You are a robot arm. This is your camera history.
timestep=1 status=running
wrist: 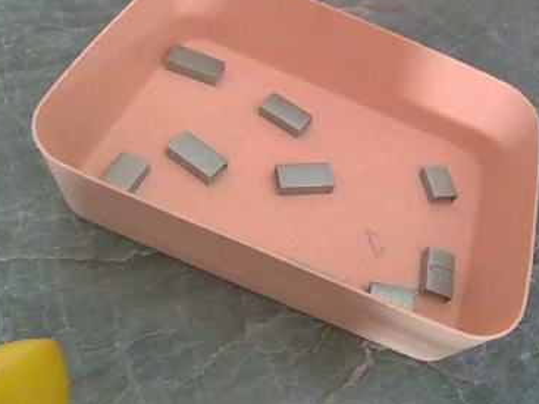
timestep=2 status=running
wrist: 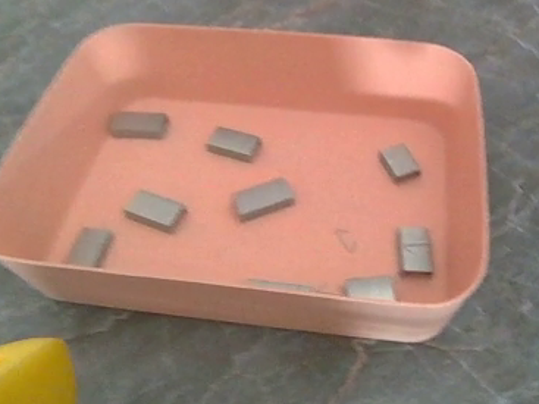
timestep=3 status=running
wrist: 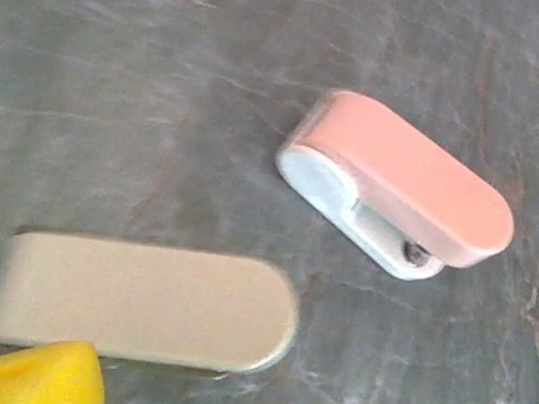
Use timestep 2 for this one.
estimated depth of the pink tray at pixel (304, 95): 11 inches
